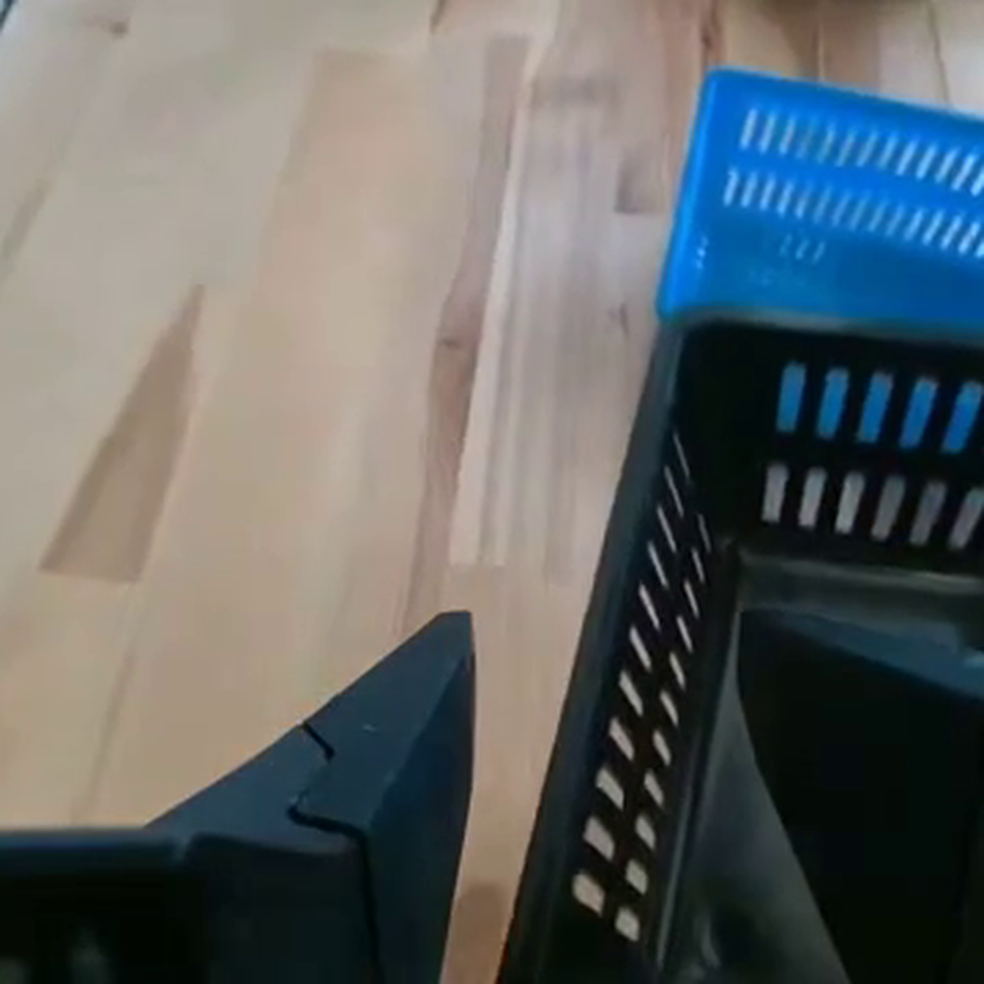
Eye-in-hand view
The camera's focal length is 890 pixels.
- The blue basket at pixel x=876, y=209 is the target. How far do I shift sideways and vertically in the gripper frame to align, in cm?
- It's 11.7 cm to the right and 4.0 cm up in the gripper's frame.
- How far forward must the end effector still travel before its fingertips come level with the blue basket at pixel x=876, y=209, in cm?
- Approximately 25.2 cm.
